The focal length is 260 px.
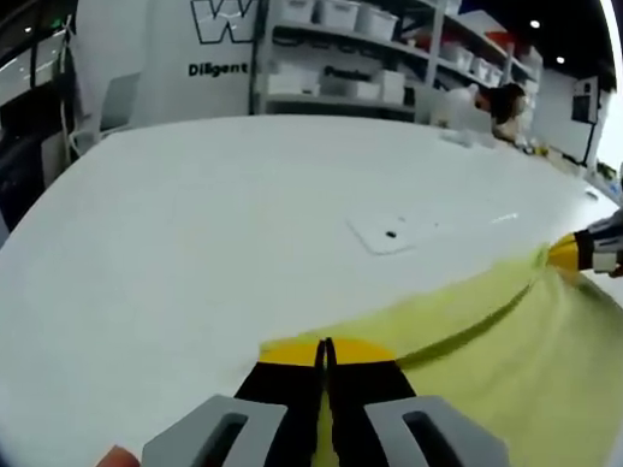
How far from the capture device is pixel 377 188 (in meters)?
0.32

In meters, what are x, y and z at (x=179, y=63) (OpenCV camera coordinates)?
(-1.147, -1.419, 1.602)

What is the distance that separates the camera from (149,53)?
55.44 inches

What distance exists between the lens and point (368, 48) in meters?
2.01

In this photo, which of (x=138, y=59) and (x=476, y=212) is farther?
(x=138, y=59)

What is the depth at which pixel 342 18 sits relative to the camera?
135.9 centimetres

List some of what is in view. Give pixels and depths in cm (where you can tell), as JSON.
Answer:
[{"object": "yellow garment", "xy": [535, 354]}, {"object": "white table", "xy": [209, 246], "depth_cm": 20.2}]

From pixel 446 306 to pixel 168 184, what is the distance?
32.9 centimetres

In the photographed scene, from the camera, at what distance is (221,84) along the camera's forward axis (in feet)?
6.16

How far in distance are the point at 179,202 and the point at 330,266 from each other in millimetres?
180

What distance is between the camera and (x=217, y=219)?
9.19 inches

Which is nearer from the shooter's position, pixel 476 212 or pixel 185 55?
pixel 476 212

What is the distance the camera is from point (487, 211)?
30.5 cm

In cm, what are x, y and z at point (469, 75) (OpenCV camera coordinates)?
(165.8, -165.4, 192.5)

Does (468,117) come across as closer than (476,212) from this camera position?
No

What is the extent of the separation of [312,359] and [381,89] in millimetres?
2329

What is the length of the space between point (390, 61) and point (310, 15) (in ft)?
4.36

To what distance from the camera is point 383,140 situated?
552 millimetres
